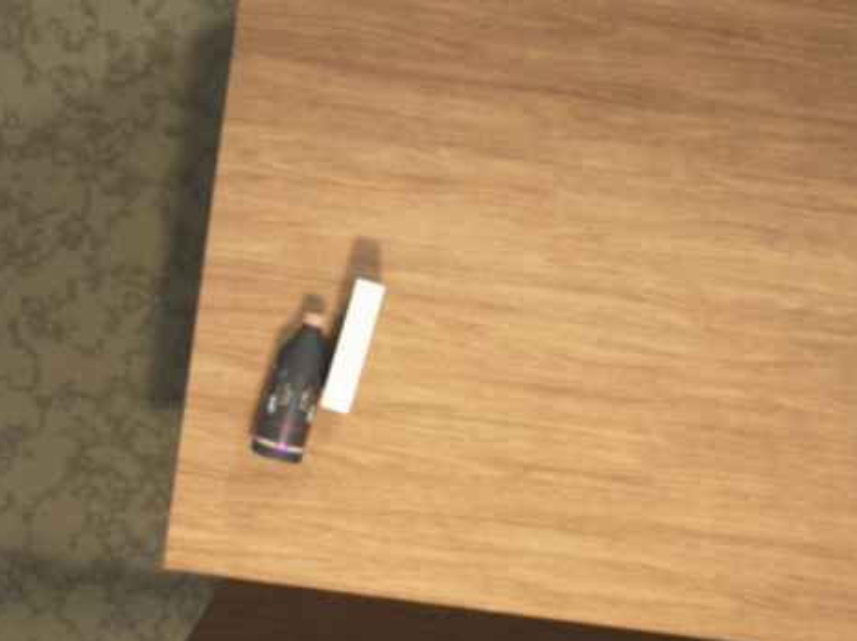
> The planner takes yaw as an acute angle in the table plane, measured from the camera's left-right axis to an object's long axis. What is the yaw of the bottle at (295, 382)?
approx. 74 degrees
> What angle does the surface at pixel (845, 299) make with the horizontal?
approx. 0 degrees
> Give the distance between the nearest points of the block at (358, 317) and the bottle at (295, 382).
approx. 0.3 inches
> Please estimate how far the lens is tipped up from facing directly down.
approx. 4 degrees
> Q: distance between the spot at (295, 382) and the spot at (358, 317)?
approx. 4.3 inches
